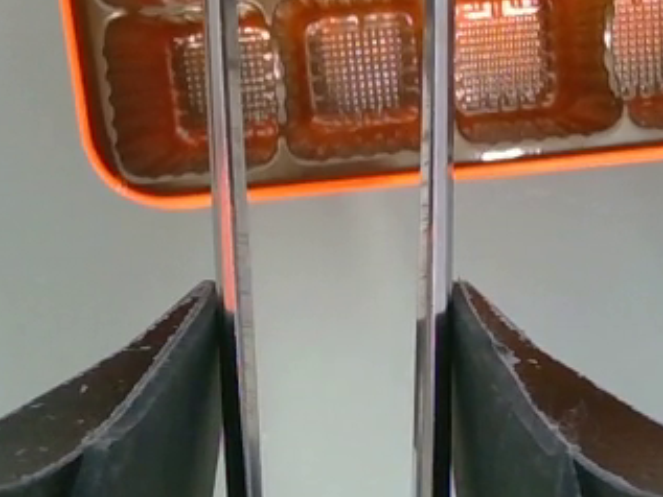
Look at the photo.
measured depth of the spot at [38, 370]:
27.4 centimeters
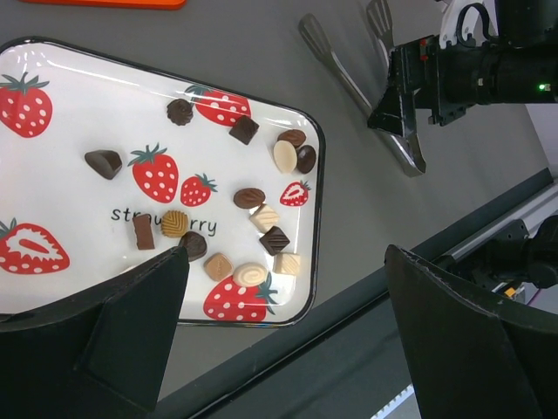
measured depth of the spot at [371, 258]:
46.1 centimeters
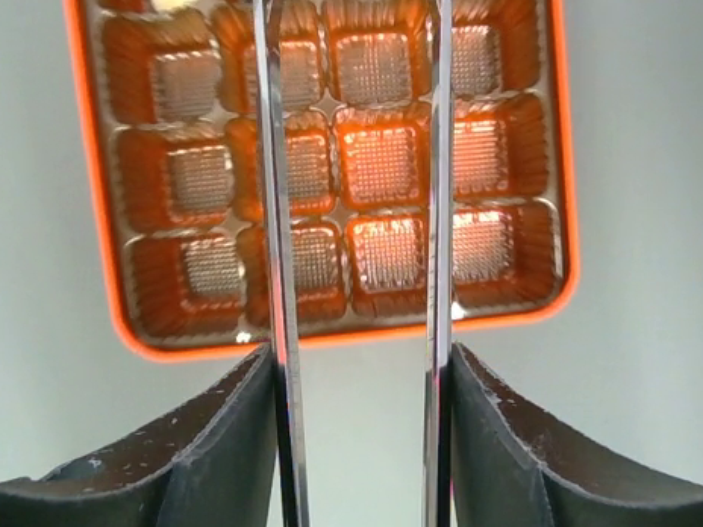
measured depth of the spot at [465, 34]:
26.7 centimeters
